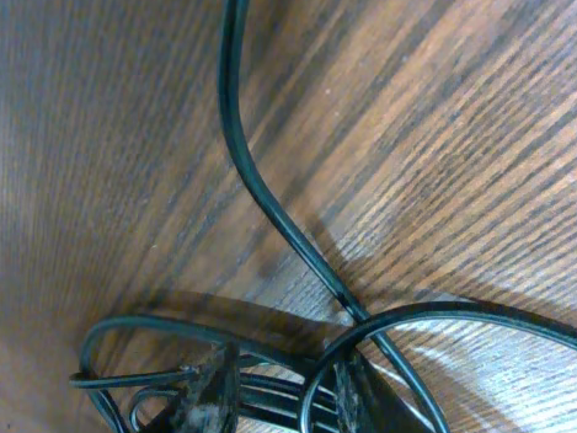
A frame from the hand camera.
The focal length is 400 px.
camera to point (213, 38) distance pls
Report lengths in cm. Reply in plain English.

The depth is 7.4 cm.

How far is point (404, 347) from where the picture was taken in cm? Reply in plain English.

Depth: 9.5 cm.

Checking: how far is point (281, 250) from my camera right now in cm? Reply in plain English.

Somewhere near 9.4 cm.

How far away does point (309, 288) sit from the point where this was shot in cm? Reply in plain English.

Point (309, 288) sits about 9.7 cm away.

is point (343, 368) nearer to camera compared to point (503, 142)
Answer yes or no.

no

